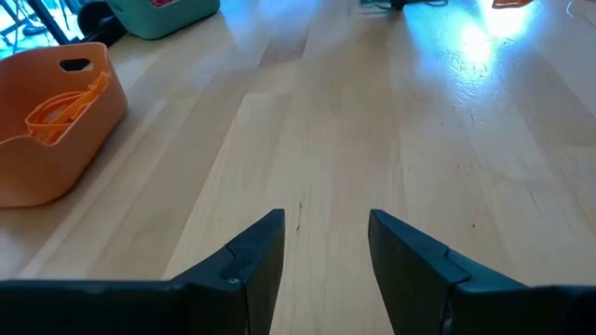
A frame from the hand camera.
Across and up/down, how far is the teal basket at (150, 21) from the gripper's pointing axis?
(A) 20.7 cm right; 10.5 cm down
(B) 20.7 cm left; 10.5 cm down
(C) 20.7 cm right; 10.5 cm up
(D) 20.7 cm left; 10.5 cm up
D
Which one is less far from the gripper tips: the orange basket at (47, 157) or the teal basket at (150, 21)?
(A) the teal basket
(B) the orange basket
B
